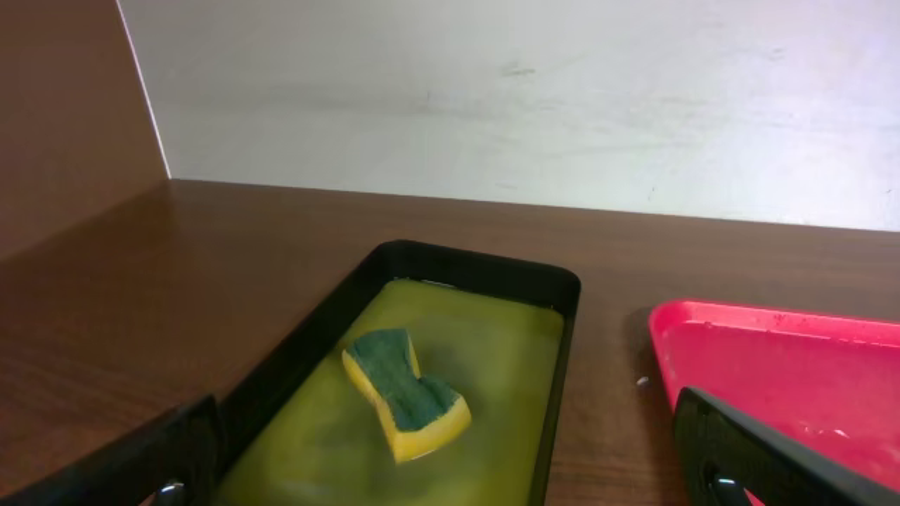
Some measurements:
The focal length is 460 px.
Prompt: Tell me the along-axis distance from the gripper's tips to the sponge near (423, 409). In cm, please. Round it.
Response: Something like 14 cm.

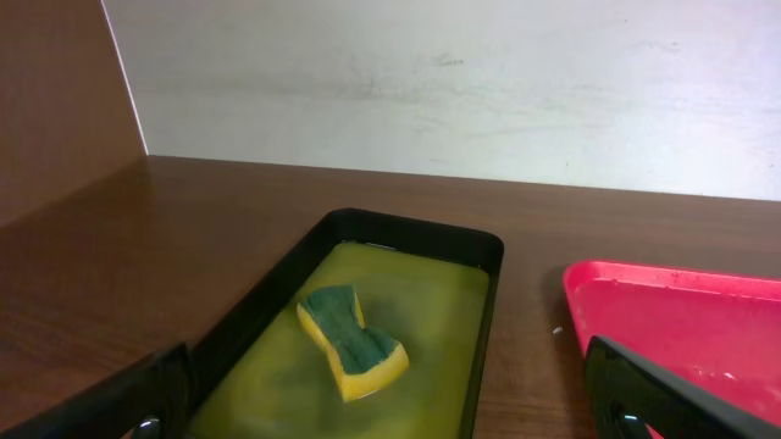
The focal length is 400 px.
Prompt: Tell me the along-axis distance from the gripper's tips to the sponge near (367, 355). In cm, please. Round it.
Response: Something like 14 cm.

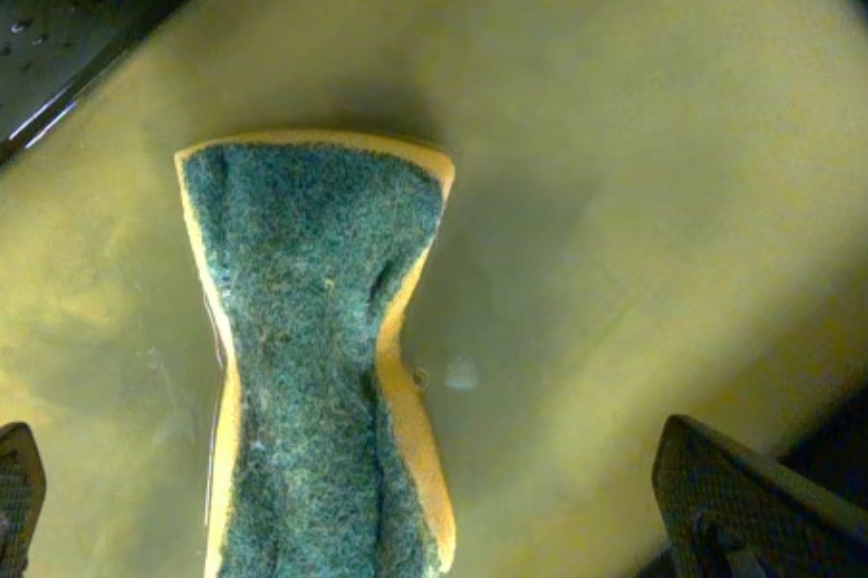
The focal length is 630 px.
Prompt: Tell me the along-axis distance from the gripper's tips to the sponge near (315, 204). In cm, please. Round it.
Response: Something like 3 cm.

